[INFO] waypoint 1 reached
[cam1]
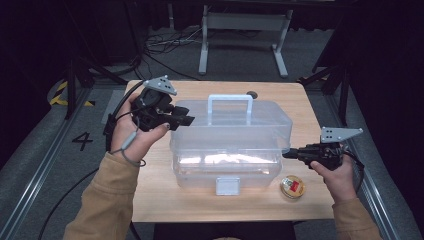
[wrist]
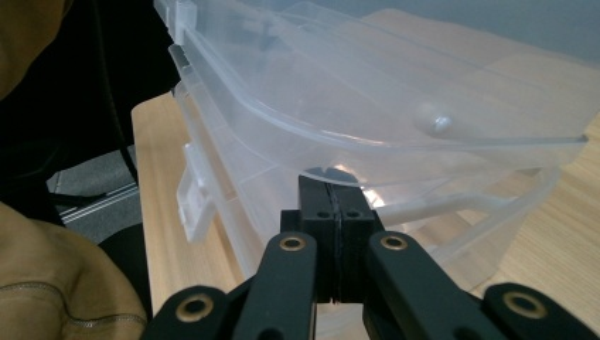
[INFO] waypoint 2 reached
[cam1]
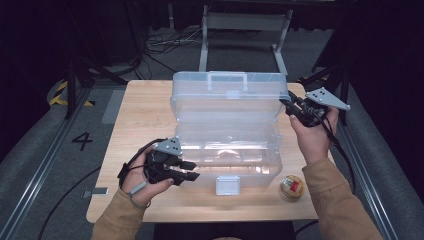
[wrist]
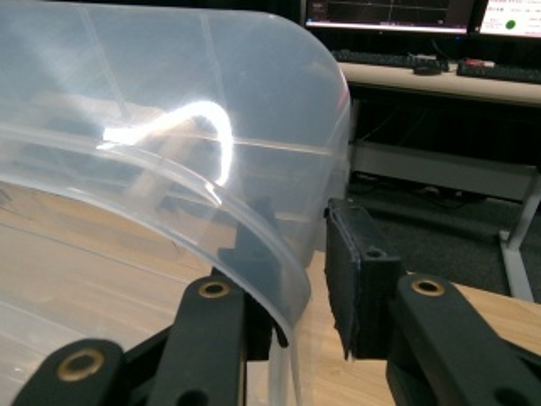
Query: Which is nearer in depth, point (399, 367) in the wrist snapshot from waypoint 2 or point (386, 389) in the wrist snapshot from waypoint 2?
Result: The closer one is point (399, 367) in the wrist snapshot from waypoint 2.
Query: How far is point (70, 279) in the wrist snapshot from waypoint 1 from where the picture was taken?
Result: It's 0.293 m away.
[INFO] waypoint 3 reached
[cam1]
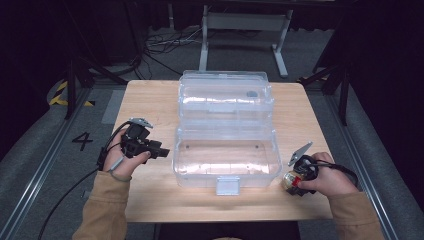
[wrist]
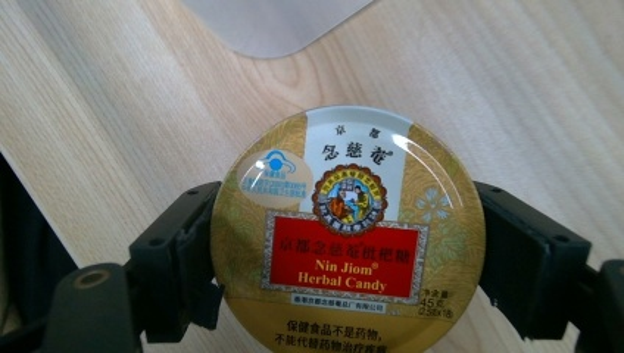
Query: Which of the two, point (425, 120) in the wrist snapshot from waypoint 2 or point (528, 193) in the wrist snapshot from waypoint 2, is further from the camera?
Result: Point (425, 120) in the wrist snapshot from waypoint 2 is the more distant one.
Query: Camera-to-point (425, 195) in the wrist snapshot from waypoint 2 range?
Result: About 2.051 m.
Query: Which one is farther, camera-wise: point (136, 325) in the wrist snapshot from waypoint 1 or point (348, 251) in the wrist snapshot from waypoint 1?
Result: That would be point (136, 325) in the wrist snapshot from waypoint 1.
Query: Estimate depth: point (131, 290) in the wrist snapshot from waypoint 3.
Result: Somewhere near 0.063 m.
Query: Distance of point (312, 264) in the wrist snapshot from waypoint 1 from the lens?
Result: Looks like 0.064 m.
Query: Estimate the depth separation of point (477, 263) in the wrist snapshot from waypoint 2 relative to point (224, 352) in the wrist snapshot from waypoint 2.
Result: Roughly 1.503 m.
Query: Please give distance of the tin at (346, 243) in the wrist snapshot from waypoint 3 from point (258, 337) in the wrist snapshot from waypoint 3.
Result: About 0.032 m apart.
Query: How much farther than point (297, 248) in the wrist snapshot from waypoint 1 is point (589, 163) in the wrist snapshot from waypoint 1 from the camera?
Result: Approximately 0.221 m.
